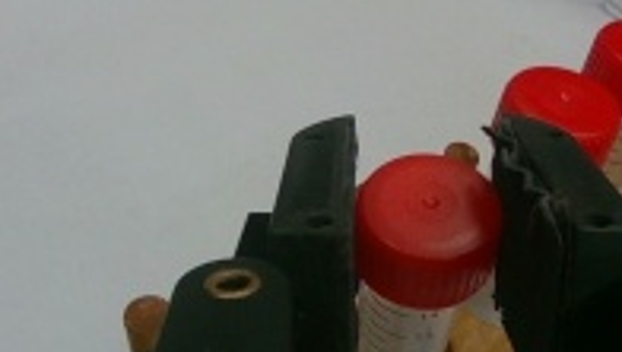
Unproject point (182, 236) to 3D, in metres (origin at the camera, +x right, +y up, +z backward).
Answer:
(-0.045, -0.021, -0.248)

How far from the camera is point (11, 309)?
225mm

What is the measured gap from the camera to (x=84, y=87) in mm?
292

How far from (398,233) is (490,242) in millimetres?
13

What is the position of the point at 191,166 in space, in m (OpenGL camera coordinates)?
(-0.045, 0.004, -0.269)

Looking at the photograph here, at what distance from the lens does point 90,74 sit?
29.7cm

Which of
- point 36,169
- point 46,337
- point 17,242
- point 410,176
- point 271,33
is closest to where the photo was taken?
point 410,176

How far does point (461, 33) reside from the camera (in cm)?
34.1

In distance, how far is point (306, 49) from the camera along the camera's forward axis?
321 mm

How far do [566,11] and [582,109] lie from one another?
0.906 feet

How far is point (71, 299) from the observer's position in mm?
228

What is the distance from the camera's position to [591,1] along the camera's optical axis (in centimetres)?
37.0

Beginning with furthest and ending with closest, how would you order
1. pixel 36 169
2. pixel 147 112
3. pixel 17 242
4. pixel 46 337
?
1. pixel 147 112
2. pixel 36 169
3. pixel 17 242
4. pixel 46 337

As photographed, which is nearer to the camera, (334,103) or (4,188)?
(4,188)

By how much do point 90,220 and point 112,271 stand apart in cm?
2.3

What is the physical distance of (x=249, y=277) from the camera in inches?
2.84

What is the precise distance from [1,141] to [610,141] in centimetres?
22.9

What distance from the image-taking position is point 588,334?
0.076 metres

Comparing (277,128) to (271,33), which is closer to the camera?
(277,128)

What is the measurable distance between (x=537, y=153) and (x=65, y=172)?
213 millimetres

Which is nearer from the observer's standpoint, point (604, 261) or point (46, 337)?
point (604, 261)

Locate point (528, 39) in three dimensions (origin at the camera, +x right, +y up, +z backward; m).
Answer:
(0.111, 0.070, -0.342)

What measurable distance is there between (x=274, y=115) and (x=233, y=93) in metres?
0.022
